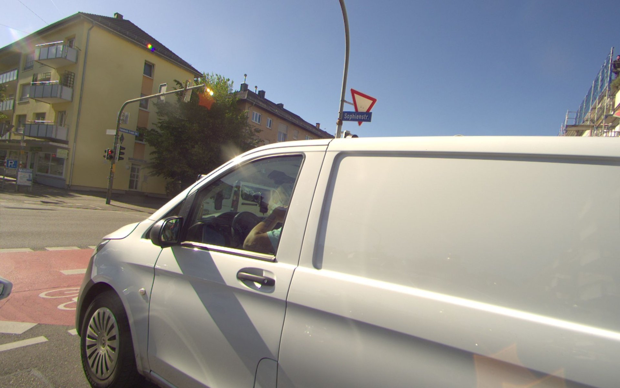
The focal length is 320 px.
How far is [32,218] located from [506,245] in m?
11.3

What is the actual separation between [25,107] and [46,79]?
7.78 meters

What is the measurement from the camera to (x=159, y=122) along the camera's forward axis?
1128 inches

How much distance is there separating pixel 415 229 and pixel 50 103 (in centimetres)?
3237

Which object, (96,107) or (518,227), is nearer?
(518,227)

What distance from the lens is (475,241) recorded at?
1393 mm

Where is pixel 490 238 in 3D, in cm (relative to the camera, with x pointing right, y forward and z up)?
(76, 136, -15)

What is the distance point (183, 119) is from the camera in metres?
25.8

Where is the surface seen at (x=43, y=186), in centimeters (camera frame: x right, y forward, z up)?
(-1995, 2374, 115)

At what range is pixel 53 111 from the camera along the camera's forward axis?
25.1 m

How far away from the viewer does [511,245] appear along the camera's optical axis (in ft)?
4.26

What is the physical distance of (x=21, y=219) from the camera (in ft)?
27.9

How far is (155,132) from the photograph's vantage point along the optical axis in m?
27.7

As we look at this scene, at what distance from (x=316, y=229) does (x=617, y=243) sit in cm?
254

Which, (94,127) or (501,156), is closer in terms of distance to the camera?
(501,156)

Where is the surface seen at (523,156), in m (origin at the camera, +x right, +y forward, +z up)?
(0.69, 1.03, 0.14)

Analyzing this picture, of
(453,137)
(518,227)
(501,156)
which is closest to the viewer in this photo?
(501,156)

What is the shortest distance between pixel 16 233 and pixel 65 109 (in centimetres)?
2216

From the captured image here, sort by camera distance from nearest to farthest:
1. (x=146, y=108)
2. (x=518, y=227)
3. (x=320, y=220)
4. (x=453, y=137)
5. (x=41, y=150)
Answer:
(x=453, y=137) → (x=518, y=227) → (x=320, y=220) → (x=41, y=150) → (x=146, y=108)

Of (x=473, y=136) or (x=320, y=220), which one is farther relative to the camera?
(x=320, y=220)

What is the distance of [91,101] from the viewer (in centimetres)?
2400

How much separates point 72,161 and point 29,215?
17.1m

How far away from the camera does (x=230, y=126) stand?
24.4 meters
